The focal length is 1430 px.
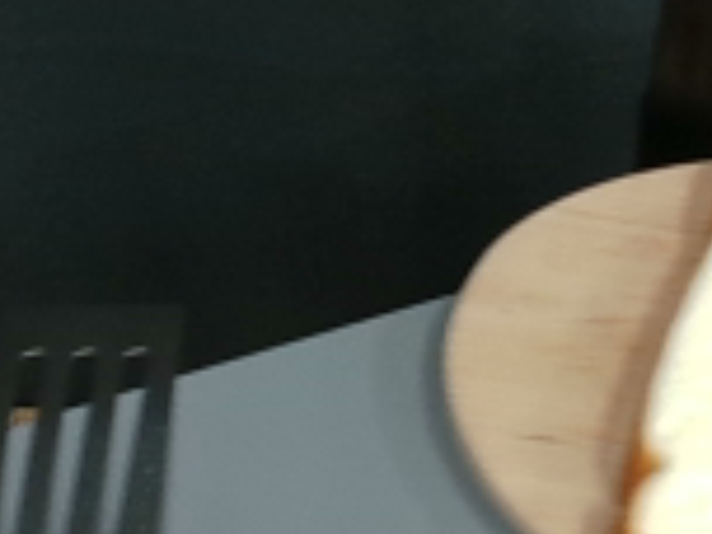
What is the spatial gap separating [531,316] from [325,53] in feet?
0.54

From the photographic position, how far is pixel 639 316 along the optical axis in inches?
11.85

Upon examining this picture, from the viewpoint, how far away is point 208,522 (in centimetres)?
29.2

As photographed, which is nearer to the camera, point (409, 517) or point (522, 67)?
point (409, 517)

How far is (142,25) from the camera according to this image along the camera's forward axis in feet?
1.43

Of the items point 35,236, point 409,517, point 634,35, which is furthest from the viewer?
point 35,236

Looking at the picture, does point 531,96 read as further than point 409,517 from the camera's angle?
Yes

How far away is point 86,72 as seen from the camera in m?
0.45

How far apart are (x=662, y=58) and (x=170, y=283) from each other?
26.0 cm

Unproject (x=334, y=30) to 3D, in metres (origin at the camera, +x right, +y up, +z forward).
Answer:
(-0.006, 0.072, 0.431)

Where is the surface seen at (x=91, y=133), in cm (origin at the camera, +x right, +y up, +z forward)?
(-8.8, 4.4, 47.1)

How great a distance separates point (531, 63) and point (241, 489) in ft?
0.64

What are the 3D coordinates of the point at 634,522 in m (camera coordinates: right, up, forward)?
(0.048, -0.044, 0.252)

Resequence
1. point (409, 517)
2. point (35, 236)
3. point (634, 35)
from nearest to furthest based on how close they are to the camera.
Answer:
point (409, 517) < point (634, 35) < point (35, 236)

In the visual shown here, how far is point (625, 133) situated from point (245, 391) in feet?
0.64

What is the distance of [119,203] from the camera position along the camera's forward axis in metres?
0.50

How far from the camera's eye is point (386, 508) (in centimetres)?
29.3

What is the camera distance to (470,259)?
1.667 ft

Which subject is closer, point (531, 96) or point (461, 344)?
point (461, 344)

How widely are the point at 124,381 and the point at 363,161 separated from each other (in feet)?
0.58

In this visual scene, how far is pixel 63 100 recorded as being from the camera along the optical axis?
1.510ft

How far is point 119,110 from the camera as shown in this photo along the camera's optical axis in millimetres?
463

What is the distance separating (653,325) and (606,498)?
1.64 inches
